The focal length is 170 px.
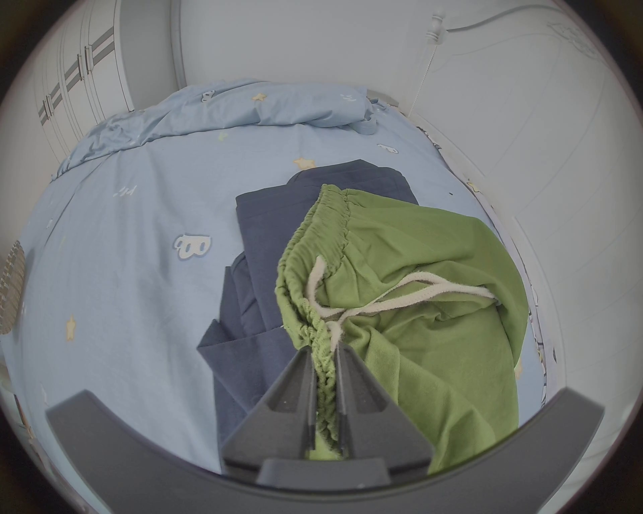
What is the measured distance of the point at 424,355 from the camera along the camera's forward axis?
0.121 metres

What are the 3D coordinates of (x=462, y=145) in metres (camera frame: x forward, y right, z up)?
(0.368, 0.428, 0.337)

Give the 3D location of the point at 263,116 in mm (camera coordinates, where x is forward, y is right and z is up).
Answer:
(320, -132, 326)

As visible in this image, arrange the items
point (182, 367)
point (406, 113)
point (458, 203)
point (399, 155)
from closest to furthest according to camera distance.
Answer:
point (182, 367) < point (458, 203) < point (399, 155) < point (406, 113)

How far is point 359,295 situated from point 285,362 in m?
0.076

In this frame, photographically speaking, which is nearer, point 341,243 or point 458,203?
point 341,243

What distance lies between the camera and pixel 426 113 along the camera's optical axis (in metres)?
0.497

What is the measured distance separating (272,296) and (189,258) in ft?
0.338

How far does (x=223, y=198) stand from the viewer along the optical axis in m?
0.202

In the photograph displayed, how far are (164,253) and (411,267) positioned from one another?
255mm

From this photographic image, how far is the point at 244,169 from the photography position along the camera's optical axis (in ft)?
0.776

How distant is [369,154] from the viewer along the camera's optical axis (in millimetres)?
312

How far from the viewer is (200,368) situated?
11.2 cm

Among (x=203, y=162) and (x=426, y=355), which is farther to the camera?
(x=203, y=162)

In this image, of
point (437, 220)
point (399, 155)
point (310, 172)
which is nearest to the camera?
point (437, 220)

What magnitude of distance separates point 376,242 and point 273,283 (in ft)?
0.319

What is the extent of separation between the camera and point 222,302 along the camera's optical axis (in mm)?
142

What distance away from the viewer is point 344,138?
0.336 m

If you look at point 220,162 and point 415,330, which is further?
point 220,162

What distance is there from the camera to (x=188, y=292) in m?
0.140

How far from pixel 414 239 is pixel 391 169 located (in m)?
0.161

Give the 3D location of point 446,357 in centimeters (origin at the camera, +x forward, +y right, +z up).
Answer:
(12.0, 11.4, -9.0)

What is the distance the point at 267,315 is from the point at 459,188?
0.451 m
